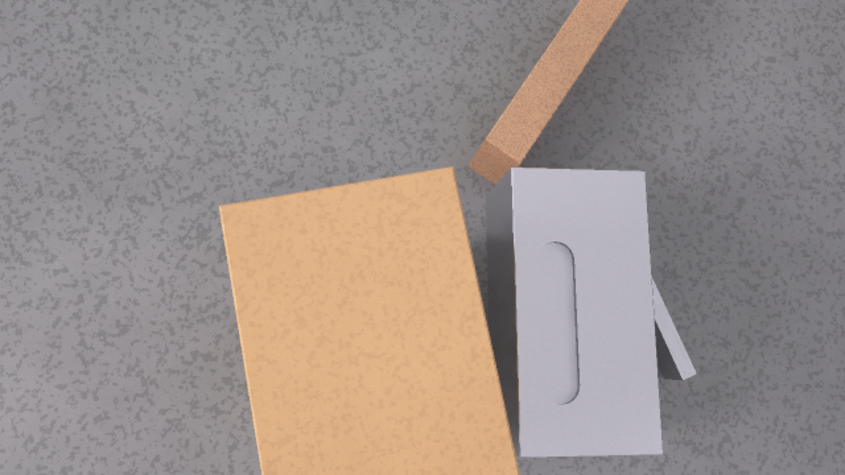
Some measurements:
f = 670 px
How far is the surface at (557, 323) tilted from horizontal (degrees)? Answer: ~0 deg
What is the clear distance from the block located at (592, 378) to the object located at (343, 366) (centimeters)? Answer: ~3 centimetres
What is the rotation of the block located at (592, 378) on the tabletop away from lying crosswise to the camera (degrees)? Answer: ~90 deg
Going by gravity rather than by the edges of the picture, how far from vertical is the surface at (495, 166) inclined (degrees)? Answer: ~0 deg
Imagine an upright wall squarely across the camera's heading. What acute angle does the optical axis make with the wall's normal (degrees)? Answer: ~78 deg
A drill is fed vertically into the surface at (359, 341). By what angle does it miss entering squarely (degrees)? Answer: ~0 deg
